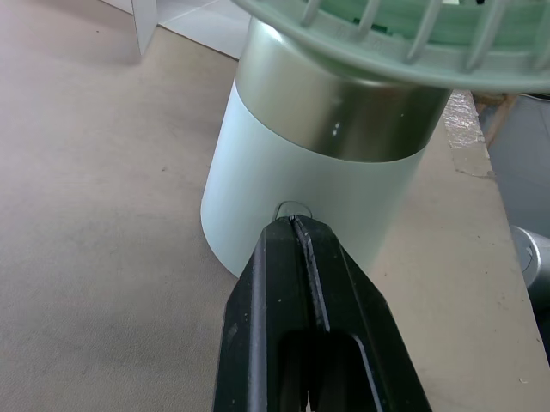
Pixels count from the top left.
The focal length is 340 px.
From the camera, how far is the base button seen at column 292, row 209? Its depth is about 4in.
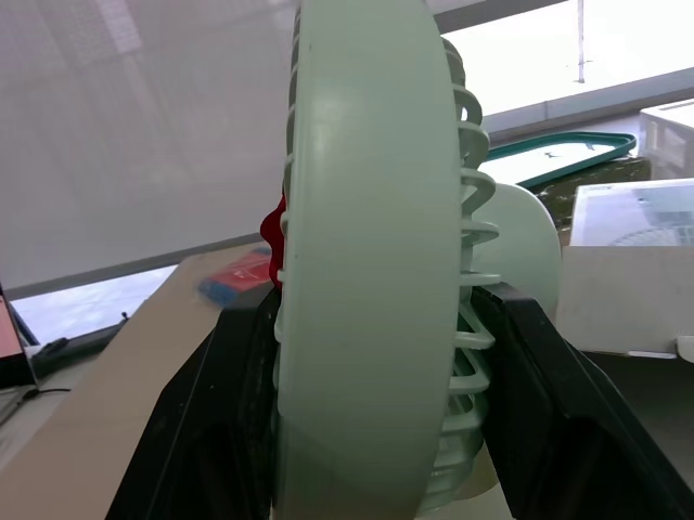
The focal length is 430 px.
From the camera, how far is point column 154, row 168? Its depth is about 30in.
